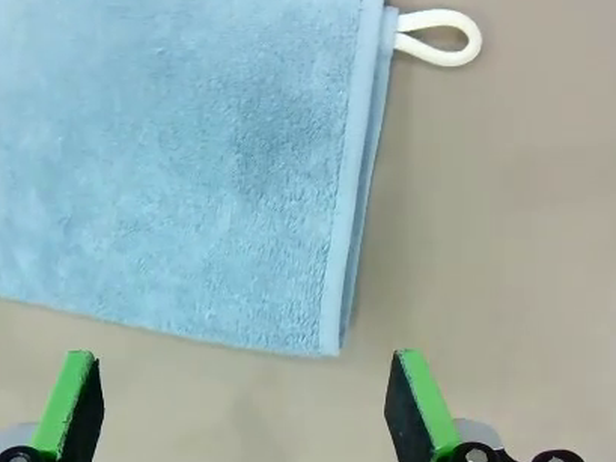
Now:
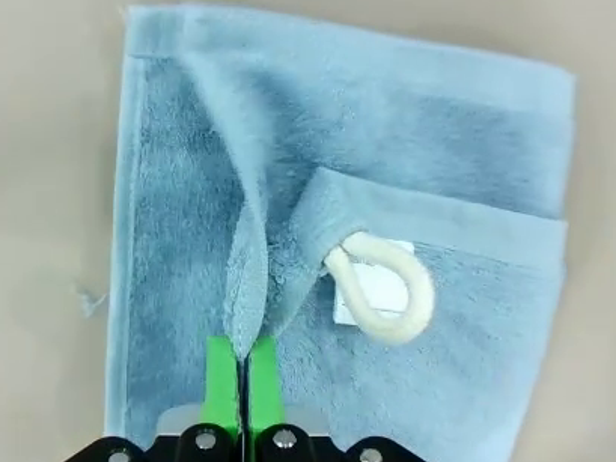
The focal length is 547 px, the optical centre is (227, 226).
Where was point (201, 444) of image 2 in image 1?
on the gripper
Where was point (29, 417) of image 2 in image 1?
out of view
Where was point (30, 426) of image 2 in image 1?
out of view
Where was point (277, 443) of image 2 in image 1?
on the gripper
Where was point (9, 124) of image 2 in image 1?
out of view
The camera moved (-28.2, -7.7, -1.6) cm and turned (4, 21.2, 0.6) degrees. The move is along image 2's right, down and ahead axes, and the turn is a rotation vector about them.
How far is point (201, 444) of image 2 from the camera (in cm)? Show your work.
Match in image 1: it moves with the camera, so can't triangulate
Depth by eye ≈ 10.2 cm
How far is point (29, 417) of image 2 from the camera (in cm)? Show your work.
Match in image 1: out of view, so can't triangulate
Depth by eye ≈ 20.8 cm
